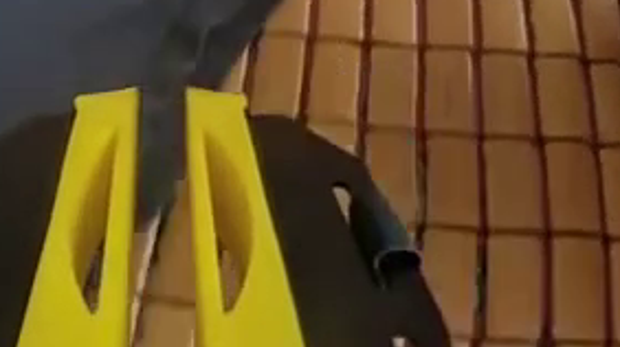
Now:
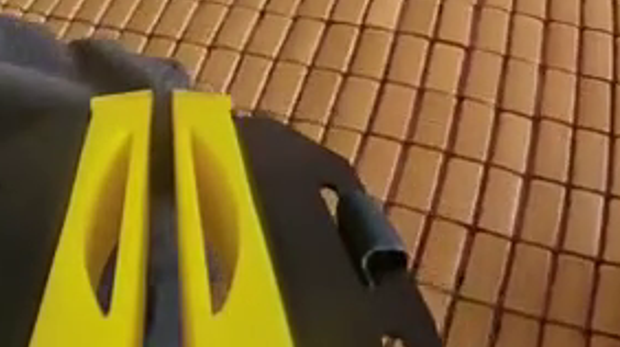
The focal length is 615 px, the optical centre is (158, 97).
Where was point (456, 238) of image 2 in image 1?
[348, 59]
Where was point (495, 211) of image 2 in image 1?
[390, 18]
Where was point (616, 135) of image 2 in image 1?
out of view
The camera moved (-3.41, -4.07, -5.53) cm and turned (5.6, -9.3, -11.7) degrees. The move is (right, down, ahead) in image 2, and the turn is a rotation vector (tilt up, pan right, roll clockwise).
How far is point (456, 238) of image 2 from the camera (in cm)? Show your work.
Match in image 1: (348, 59)
Lens distortion: too large to triangulate
Depth by eye ≈ 25.9 cm
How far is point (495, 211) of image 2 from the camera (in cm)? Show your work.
Match in image 1: (390, 18)
Lens distortion: too large to triangulate
Depth by eye ≈ 26.0 cm
